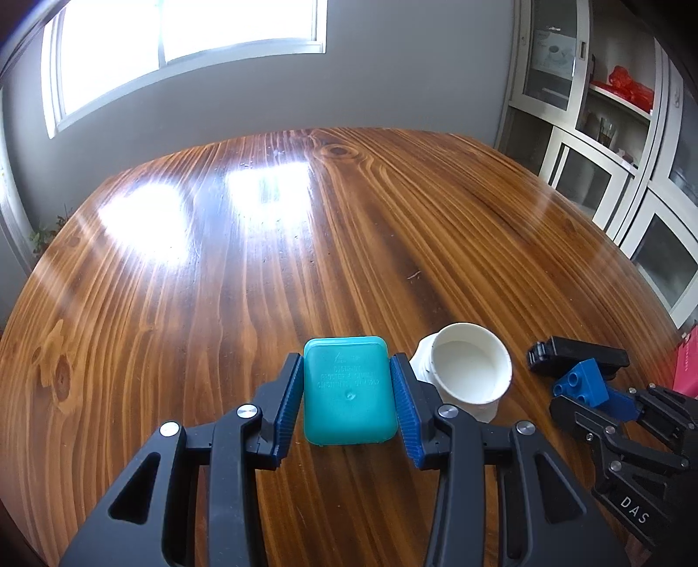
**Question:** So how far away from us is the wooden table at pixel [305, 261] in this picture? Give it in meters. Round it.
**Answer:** It's 0.21 meters away.

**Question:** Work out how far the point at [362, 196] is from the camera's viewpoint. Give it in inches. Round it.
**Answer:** Somewhere near 11 inches.

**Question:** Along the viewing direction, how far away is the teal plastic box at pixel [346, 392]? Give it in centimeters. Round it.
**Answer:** 11 centimeters, roughly.

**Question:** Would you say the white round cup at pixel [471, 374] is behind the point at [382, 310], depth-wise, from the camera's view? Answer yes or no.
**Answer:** no

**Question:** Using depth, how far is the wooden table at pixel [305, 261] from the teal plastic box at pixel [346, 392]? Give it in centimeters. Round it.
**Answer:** Straight line: 12 centimeters.

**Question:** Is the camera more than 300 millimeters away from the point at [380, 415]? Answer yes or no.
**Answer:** no

